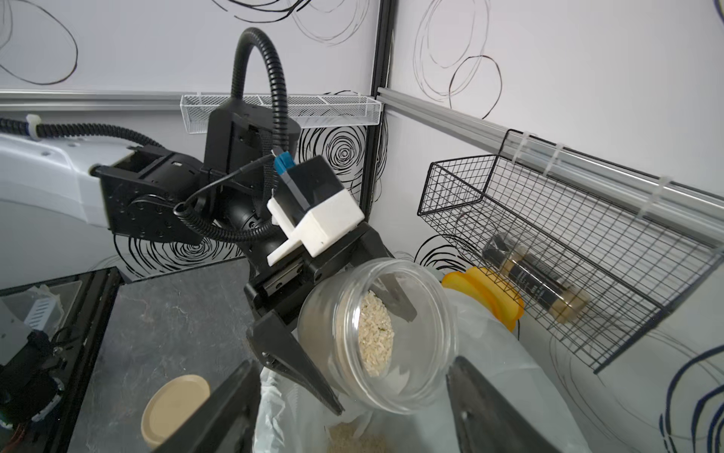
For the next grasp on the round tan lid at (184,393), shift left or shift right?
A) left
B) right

A

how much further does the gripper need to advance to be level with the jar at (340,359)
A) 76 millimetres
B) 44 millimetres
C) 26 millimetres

C

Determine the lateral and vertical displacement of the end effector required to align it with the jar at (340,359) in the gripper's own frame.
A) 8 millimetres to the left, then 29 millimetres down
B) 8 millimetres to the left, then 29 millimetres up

A

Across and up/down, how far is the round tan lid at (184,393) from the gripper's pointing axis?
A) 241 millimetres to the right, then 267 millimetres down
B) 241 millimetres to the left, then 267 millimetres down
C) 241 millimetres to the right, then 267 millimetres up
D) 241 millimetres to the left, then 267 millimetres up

B

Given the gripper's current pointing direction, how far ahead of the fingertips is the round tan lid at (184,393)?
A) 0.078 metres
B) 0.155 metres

B

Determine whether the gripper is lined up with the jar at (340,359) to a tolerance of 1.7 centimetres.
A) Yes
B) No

B

